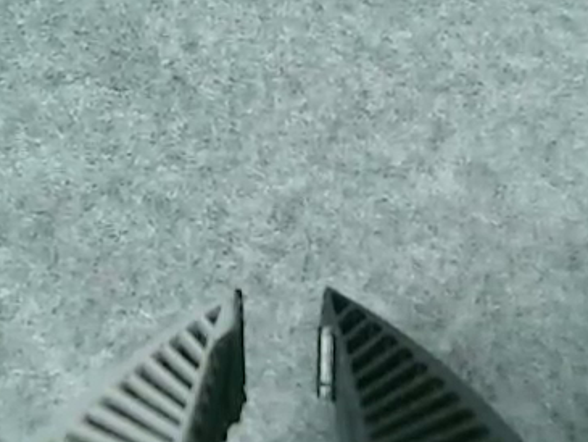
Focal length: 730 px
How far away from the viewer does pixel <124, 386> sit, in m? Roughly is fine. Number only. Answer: 0.10
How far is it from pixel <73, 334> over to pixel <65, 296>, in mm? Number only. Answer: 10
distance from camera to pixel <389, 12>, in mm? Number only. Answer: 206
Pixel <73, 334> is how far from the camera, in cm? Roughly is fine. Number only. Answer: 17
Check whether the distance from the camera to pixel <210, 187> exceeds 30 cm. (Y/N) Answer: N.
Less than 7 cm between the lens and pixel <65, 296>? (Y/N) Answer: N.
